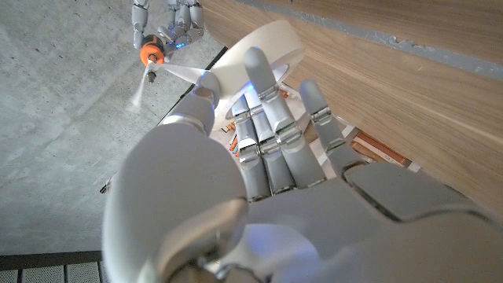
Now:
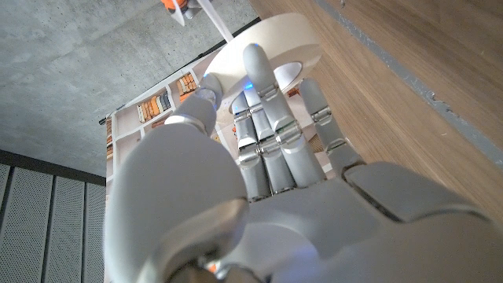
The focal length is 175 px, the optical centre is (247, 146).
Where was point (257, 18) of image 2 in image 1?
[223, 48]
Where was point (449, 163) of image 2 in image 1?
[437, 92]
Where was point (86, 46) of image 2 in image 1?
[74, 123]
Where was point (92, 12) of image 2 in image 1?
[75, 91]
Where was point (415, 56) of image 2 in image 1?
[366, 14]
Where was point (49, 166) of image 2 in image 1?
[58, 257]
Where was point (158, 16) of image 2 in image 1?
[135, 75]
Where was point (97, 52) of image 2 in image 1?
[86, 125]
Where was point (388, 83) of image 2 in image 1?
[354, 48]
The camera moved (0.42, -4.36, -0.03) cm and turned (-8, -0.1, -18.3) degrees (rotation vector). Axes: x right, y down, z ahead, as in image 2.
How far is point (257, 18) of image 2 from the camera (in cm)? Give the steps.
Same point in image 1: (223, 48)
Lens distortion: small, but non-square pixels can throw off triangulation
Estimated depth ~ 89.8 cm
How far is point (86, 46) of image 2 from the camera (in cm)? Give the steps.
Same point in image 1: (74, 123)
Lens distortion: small, but non-square pixels can throw off triangulation
Estimated depth ~ 76.5 cm
